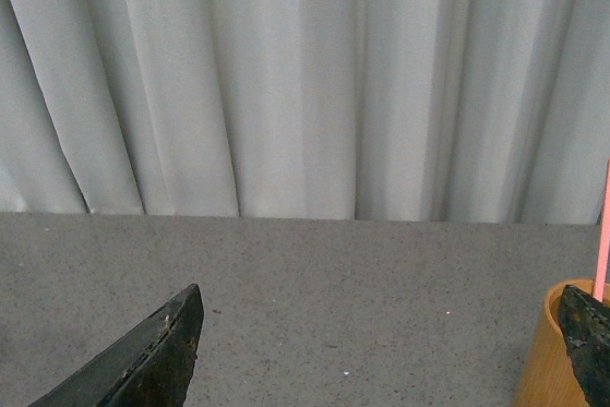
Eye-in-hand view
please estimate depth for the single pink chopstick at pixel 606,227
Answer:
Approximately 0.31 m.
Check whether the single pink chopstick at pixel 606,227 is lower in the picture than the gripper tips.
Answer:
No.
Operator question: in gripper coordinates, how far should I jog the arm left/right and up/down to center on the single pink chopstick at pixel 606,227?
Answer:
0.19 m right; 0.11 m down.
